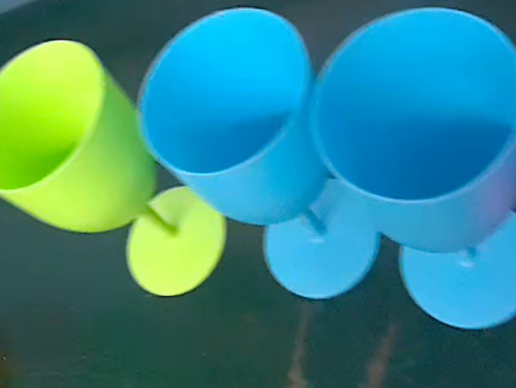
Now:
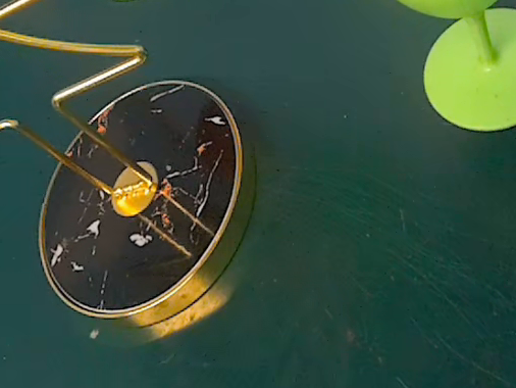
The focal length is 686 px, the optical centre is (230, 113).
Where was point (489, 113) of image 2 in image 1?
[180, 279]
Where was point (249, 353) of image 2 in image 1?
out of view
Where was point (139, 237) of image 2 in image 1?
out of view
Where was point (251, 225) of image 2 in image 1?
out of view
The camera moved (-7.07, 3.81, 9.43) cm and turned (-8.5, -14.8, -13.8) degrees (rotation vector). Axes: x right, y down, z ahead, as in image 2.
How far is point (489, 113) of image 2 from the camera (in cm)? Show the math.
In image 1: (180, 279)
Lens distortion: small, but non-square pixels can throw off triangulation
Depth: about 37.0 cm
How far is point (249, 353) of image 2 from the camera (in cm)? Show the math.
In image 1: out of view, so can't triangulate
Depth: about 37.2 cm
